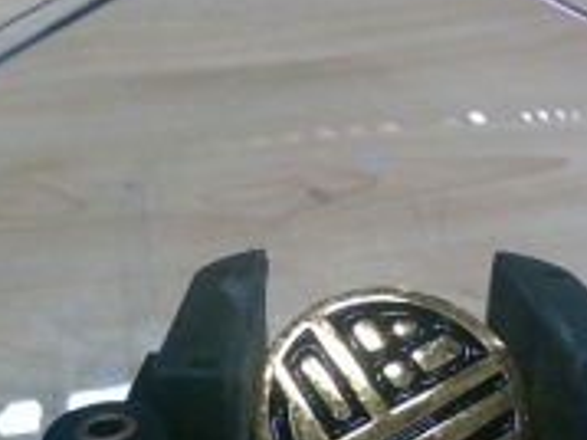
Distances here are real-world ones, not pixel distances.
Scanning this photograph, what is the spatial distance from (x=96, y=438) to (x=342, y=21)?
268 mm

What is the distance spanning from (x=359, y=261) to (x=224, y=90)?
9.4 cm

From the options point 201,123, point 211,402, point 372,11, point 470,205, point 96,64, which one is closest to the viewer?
point 211,402

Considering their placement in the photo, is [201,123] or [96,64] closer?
[201,123]

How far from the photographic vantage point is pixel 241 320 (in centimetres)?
8.7

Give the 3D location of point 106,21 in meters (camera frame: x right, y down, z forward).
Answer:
(-0.077, -0.081, 0.306)

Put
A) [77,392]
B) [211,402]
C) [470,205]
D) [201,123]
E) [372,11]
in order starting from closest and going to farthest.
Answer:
[211,402]
[77,392]
[470,205]
[201,123]
[372,11]

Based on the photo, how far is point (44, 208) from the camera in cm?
23.9

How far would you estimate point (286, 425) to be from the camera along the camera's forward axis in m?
0.086

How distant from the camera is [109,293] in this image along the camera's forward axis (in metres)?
0.218

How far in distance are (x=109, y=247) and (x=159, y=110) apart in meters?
0.066

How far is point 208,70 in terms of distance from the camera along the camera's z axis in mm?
288

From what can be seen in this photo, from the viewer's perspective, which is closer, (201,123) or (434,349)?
(434,349)

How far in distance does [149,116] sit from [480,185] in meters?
0.123

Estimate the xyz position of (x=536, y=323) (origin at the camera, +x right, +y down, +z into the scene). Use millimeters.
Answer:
(30, 13, 88)

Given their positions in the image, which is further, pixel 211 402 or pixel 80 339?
pixel 80 339

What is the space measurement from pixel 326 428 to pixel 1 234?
17.7cm

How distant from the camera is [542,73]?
295 mm

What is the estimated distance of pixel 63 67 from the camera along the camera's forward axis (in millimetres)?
287

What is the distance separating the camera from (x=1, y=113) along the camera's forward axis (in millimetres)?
268

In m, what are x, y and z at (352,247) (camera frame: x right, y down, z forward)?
(0.019, 0.009, 0.232)

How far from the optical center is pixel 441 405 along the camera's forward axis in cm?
8.7

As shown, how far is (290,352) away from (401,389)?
0.051ft
